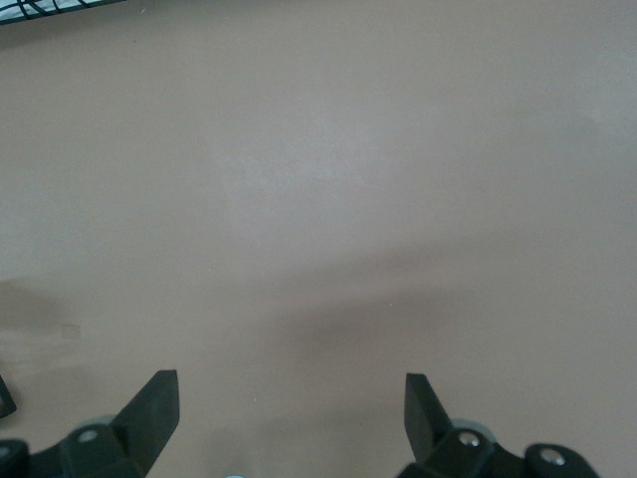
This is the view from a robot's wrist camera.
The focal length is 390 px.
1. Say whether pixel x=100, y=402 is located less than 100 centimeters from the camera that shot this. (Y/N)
Y
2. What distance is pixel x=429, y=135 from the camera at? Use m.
0.554 meters
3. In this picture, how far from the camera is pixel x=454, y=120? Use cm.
55.2 centimeters
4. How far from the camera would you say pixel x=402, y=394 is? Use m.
0.588 meters
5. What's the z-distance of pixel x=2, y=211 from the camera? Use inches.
22.7 inches
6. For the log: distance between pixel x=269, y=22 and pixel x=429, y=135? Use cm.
28.0 centimeters
